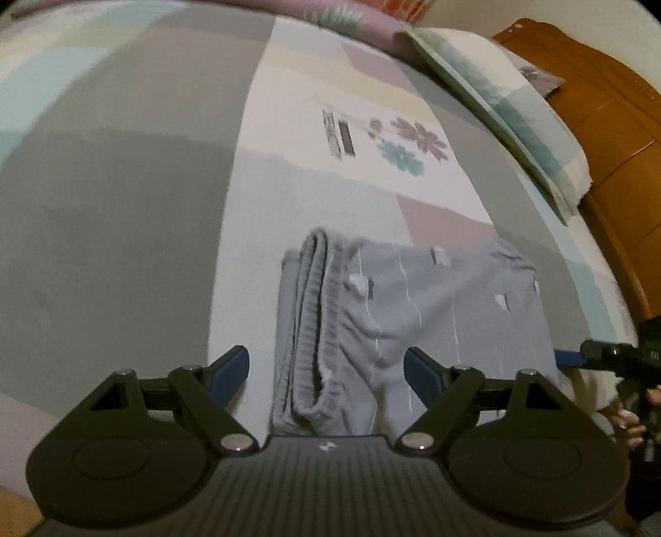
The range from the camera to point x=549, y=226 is 52 cm.
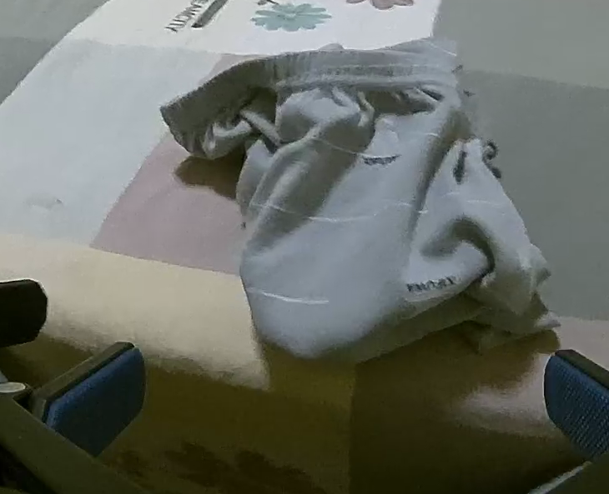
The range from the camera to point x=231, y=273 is 34 cm.
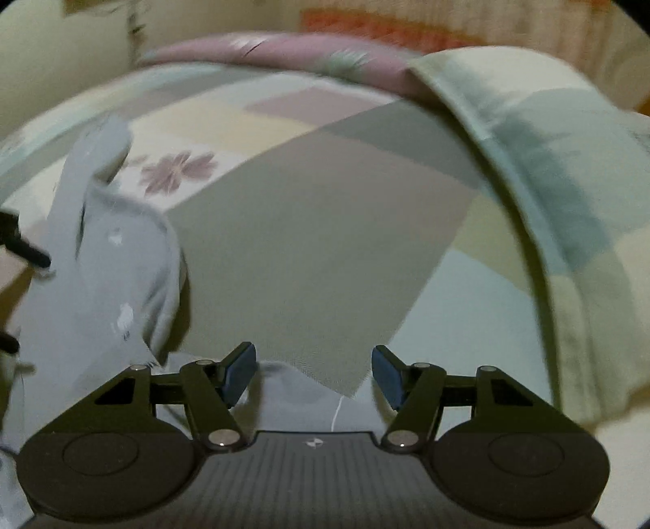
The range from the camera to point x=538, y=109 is 24 cm.
